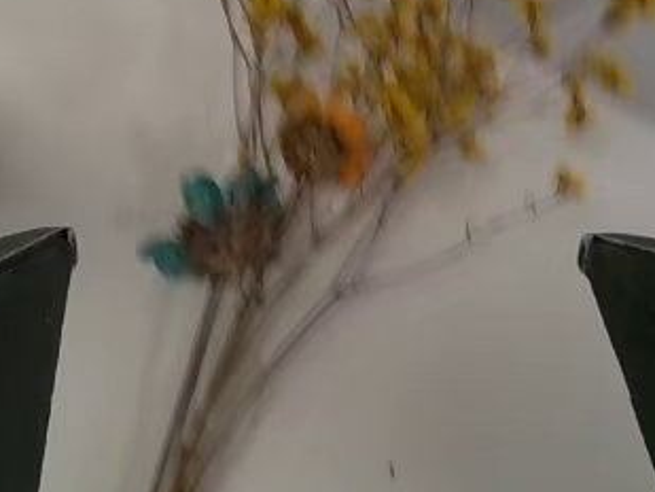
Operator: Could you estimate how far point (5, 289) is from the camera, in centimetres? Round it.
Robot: Point (5, 289) has a depth from the camera of 8 cm.
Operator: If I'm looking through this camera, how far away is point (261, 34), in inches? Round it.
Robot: Point (261, 34) lies at roughly 11 in from the camera.
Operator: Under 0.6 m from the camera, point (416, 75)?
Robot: yep
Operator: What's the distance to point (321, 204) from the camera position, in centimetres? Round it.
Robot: From where the picture was taken, point (321, 204) is about 28 cm away.
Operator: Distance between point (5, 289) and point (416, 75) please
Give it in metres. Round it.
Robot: The distance separating point (5, 289) and point (416, 75) is roughly 0.22 m.
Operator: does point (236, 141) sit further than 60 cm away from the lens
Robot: nope
